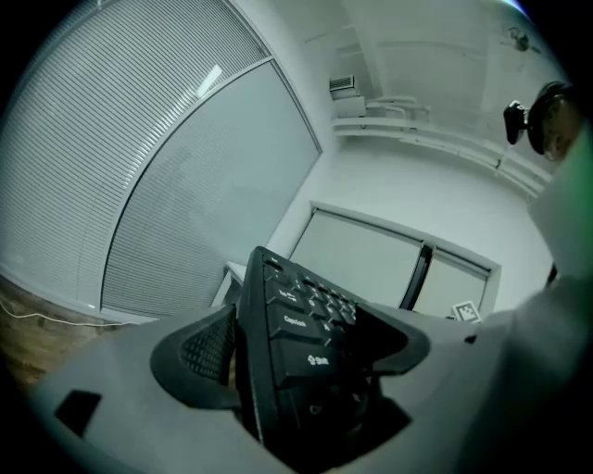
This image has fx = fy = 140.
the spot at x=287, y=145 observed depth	1.22 meters
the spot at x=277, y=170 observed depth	1.25 meters
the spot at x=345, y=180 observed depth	1.66 meters
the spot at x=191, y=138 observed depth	0.64 meters
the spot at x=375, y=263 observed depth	1.27 meters
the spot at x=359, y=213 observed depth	1.42 meters
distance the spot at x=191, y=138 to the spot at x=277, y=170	0.77 meters
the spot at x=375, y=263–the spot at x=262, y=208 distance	1.22 meters
